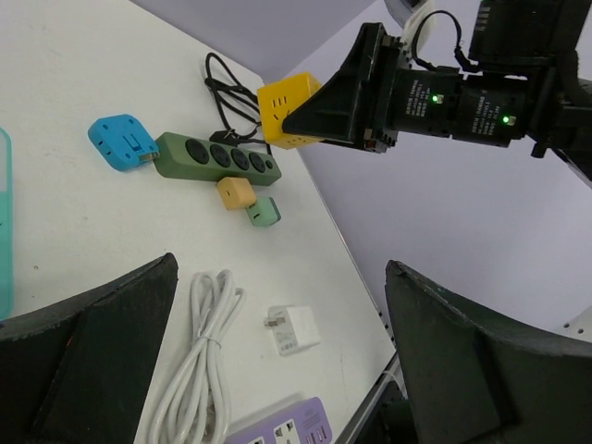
How would the fingertips need to move, in cm along the camera axes x right, y down, z forward, to reach the white charger? Give x, y, z.

(0.4, 10.4, 29.2)

Tell me the x, y, z offset in cm from the gripper's fingertips to the yellow plug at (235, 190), along camera axes x right, y down, z forward.

(-7.4, -6.4, 34.1)

Locate the purple power strip relative to the gripper fingertips. Express the answer as x, y, z in cm on the camera axes x right, y down, z forward.

(1.4, 18.9, 22.4)

